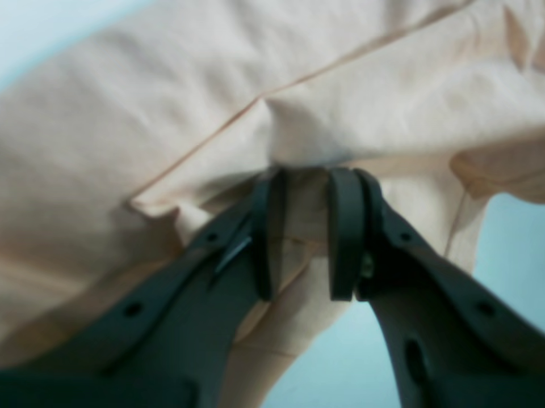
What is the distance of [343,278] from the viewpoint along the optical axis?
85 mm

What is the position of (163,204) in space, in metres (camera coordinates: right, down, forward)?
(-0.034, 0.000, 0.102)

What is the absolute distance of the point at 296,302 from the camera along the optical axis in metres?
0.110

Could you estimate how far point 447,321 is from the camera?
5.7 cm

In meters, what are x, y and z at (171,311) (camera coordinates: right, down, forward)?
(-0.020, 0.021, 0.064)

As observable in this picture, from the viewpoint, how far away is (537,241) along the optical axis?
15.6cm

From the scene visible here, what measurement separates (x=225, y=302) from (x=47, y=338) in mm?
58

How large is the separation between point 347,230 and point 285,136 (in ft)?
0.143

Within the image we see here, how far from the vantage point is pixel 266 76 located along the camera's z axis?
106 mm

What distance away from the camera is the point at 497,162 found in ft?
0.397

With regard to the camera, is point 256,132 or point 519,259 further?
point 519,259

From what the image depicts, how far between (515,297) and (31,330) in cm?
21.3

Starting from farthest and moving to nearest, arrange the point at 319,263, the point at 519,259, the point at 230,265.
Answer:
the point at 519,259
the point at 319,263
the point at 230,265

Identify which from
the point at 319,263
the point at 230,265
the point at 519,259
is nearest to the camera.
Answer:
the point at 230,265

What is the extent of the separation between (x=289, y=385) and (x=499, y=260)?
0.125 metres

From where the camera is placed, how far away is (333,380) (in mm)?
126

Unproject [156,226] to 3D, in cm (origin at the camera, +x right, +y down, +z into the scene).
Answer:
(-3.6, 0.7, 10.3)

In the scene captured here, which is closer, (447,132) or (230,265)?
(230,265)

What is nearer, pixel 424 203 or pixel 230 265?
pixel 230 265

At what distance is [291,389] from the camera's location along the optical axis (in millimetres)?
122

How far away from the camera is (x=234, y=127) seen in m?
0.105

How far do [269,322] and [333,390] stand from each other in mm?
47

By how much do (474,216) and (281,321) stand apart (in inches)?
3.80
